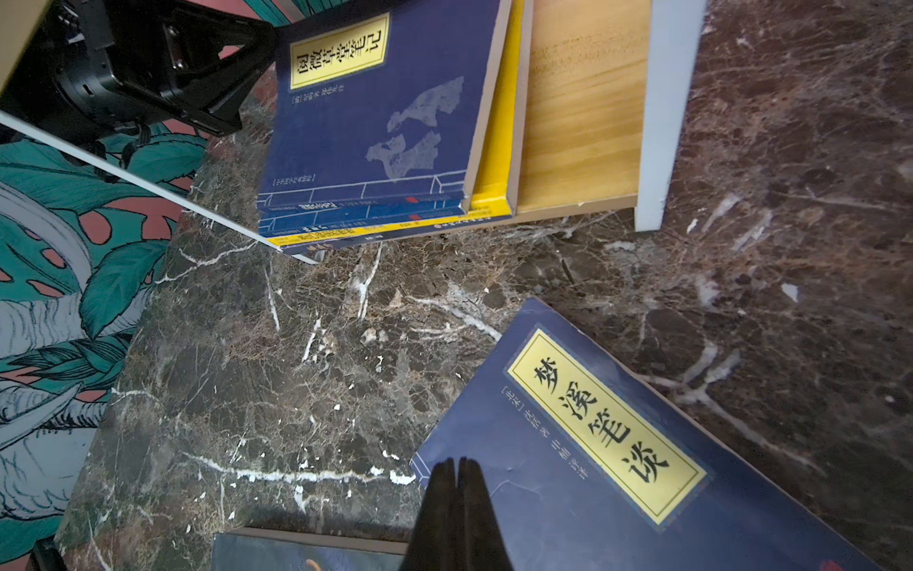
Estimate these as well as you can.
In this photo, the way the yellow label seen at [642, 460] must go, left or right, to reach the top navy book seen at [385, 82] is left.
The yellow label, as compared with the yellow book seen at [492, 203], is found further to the right in the image.
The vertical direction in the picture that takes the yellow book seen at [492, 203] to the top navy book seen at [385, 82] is up.
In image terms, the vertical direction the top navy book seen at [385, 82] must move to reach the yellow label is down.
